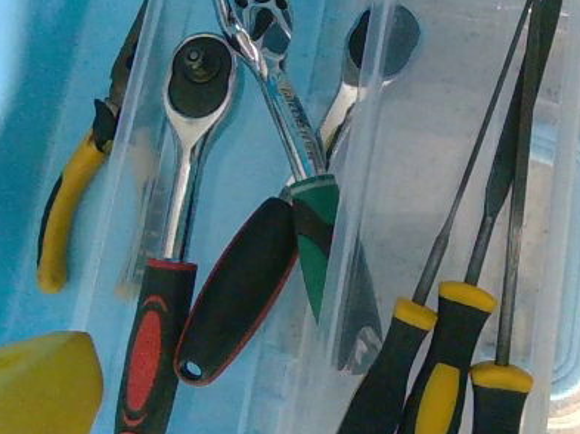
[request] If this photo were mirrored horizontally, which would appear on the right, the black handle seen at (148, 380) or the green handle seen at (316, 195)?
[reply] the black handle
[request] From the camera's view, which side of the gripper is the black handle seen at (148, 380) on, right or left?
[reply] left
